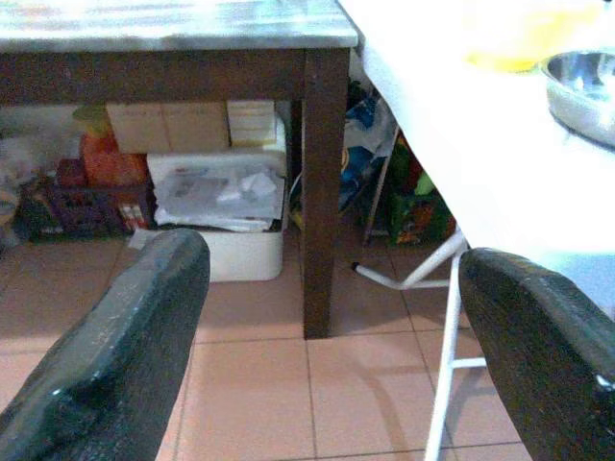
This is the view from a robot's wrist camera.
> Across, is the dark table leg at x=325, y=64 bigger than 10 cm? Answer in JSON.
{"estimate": false}
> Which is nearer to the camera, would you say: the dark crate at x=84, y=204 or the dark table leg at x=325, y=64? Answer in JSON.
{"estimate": "dark table leg"}
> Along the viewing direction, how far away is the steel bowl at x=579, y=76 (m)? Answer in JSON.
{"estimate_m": 0.318}
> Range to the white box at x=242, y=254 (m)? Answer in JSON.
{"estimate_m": 1.029}
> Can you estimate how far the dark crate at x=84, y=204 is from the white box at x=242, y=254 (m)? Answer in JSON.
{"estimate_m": 0.535}
